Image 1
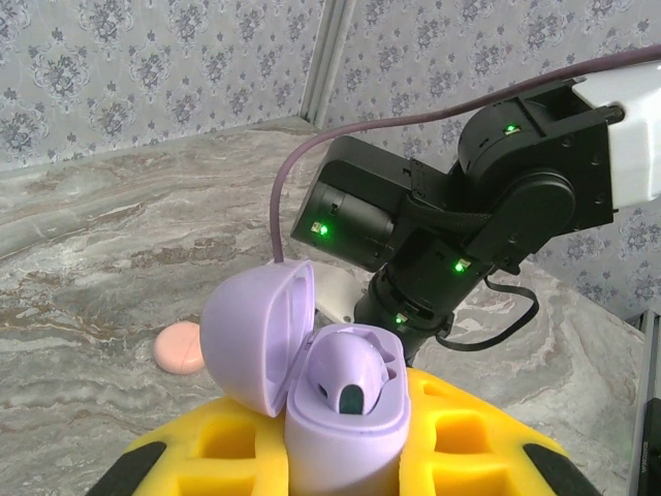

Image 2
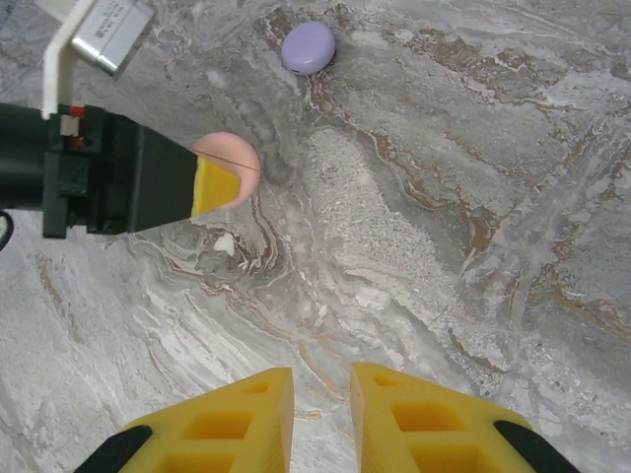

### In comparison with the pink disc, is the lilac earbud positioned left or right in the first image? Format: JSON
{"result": "right"}

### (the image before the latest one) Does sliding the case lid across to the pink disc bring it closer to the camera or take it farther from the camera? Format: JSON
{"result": "farther"}

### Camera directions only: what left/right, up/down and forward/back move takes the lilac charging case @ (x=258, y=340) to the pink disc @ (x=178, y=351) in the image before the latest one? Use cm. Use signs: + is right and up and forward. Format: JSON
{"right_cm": -12.2, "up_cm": -7.4, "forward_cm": 28.3}

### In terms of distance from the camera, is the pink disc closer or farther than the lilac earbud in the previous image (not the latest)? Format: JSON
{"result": "farther"}

